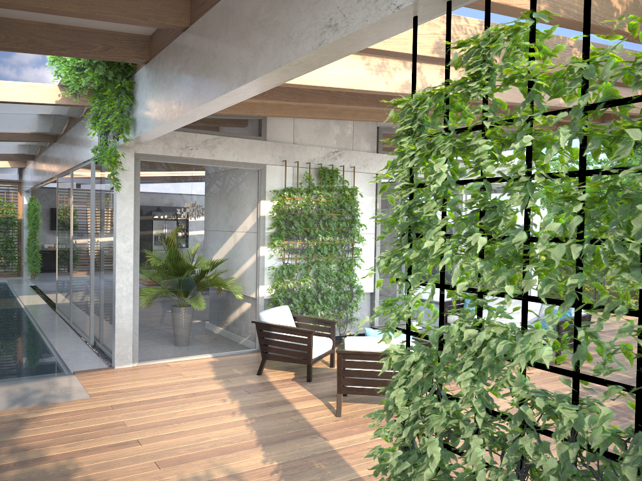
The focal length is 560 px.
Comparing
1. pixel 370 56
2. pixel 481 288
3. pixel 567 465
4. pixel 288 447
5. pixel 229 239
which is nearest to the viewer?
pixel 567 465

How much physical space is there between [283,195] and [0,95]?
3878mm

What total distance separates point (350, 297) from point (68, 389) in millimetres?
4159

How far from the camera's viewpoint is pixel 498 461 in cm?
428

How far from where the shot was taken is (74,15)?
4.21 m

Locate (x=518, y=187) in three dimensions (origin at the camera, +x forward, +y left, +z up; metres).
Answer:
(1.92, -0.68, 0.18)

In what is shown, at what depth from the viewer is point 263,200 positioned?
25.7 feet

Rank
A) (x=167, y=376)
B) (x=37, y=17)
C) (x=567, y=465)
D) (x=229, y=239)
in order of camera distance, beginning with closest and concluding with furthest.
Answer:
(x=567, y=465) → (x=37, y=17) → (x=167, y=376) → (x=229, y=239)

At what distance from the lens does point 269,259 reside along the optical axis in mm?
7939

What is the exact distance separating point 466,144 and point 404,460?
51.0 inches

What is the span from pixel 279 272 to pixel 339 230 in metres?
1.19

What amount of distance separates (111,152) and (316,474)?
169 inches

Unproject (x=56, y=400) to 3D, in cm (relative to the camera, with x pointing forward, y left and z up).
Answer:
(557, 265, -160)

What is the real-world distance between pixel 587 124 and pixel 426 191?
25.0 inches

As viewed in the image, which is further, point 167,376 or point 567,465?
point 167,376

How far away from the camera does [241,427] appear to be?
193 inches

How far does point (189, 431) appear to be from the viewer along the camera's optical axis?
478 cm

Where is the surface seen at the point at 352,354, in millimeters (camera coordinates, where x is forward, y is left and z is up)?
(5162, -288, -1057)

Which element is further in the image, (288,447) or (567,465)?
(288,447)

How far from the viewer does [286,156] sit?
800cm

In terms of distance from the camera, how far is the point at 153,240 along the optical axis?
7.06 meters

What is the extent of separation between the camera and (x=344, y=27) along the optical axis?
8.82 feet

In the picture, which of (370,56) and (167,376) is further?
(167,376)
